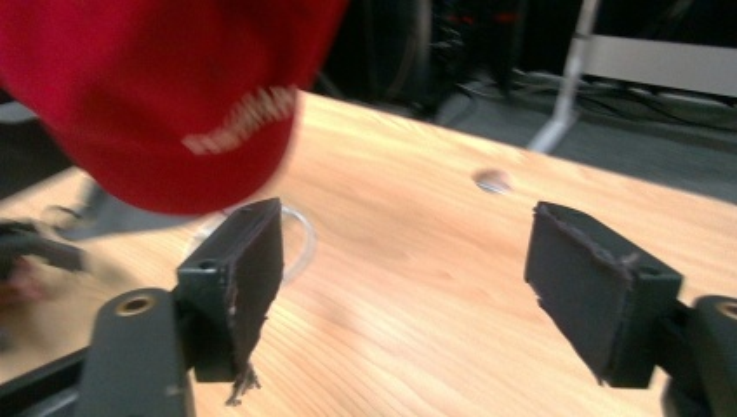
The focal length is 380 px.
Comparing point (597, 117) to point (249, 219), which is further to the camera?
point (597, 117)

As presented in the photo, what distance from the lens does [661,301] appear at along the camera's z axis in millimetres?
65

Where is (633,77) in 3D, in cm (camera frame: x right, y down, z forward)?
(100.5, -49.5, 141.7)

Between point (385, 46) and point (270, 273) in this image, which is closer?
point (270, 273)

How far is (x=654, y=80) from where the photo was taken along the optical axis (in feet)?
4.529

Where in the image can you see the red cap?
(164, 96)

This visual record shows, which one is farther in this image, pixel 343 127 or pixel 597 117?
pixel 597 117

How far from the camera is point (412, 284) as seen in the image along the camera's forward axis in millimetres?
361

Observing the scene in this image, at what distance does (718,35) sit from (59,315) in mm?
2163

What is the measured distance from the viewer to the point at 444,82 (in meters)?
1.932

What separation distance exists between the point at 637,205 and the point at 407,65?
1495 mm

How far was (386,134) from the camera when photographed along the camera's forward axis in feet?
1.893

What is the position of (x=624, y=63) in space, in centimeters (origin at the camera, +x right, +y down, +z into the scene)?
(96.3, -54.2, 140.5)

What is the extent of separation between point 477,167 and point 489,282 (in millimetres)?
187

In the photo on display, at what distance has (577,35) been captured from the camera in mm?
1409

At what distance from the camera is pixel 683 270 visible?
34.5 centimetres

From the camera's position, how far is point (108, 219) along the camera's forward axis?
452 millimetres

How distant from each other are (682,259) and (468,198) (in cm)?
20.9
